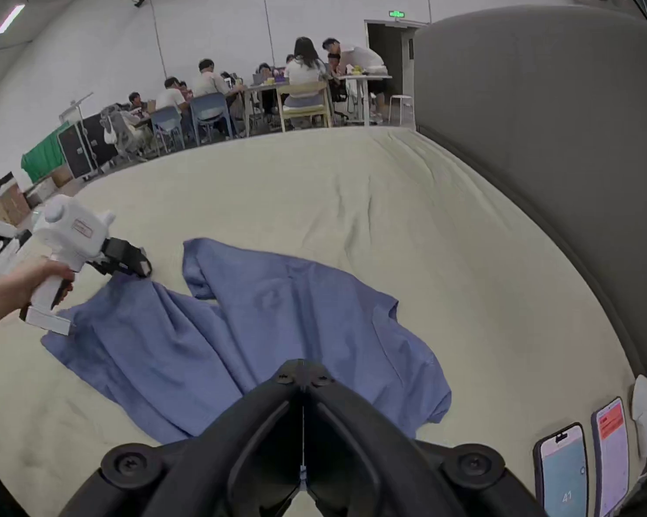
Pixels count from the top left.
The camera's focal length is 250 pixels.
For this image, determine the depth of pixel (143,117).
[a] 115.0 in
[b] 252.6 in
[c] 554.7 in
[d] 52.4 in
a
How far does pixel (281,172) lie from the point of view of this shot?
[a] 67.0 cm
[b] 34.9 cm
a
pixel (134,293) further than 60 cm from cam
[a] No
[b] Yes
a
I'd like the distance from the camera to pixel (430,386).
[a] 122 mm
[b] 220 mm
b
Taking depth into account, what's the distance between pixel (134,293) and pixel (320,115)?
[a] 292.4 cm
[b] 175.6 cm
a
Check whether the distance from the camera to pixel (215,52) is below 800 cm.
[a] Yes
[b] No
a
